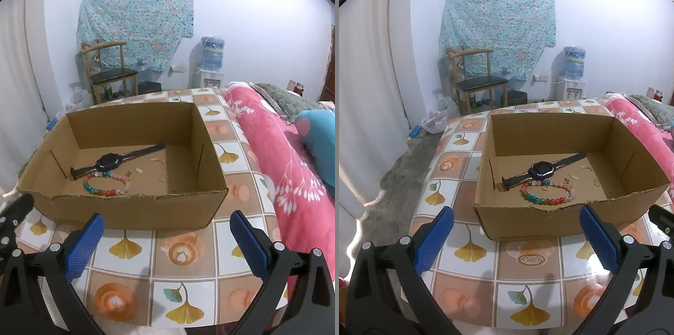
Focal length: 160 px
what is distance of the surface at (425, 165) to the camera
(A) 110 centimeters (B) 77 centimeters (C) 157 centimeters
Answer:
(A)
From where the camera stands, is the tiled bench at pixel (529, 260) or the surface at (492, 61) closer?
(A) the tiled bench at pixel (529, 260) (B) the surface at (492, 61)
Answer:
(A)
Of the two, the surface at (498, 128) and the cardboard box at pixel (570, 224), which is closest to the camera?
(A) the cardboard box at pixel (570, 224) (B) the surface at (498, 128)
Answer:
(A)
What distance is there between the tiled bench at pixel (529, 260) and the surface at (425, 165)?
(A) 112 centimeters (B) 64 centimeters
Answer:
(A)
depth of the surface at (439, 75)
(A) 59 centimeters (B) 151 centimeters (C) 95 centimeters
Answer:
(B)
